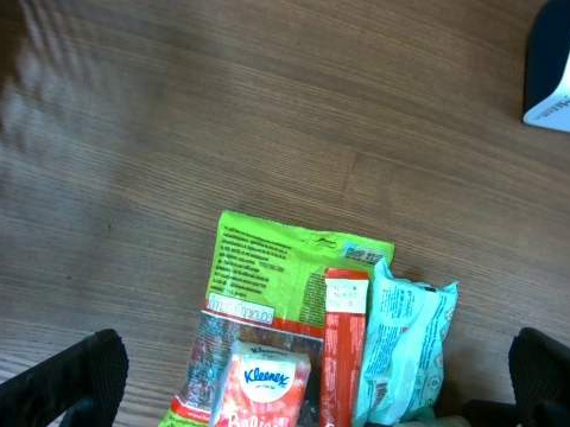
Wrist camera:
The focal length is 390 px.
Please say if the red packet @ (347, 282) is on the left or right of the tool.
right
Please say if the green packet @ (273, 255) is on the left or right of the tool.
left
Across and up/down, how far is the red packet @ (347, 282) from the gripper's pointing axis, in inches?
right 0.8, down 4.0
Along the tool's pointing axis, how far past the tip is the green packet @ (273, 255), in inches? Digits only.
6.8
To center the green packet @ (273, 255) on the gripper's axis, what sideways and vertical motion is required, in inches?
left 1.3, down 3.2
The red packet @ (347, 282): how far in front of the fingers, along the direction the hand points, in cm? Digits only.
16.6
